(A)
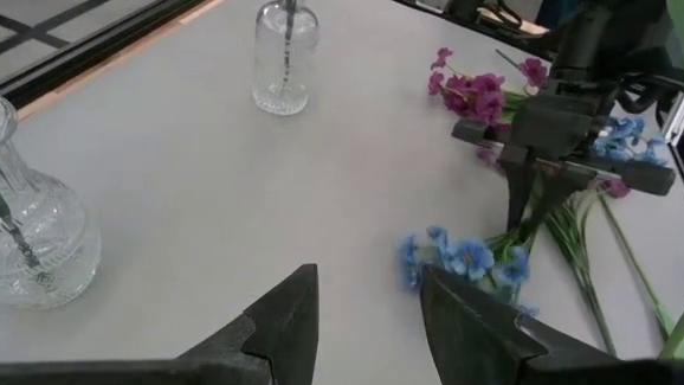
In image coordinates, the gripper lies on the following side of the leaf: left.
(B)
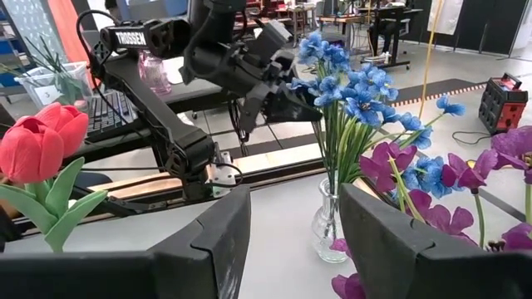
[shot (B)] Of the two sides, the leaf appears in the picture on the left.
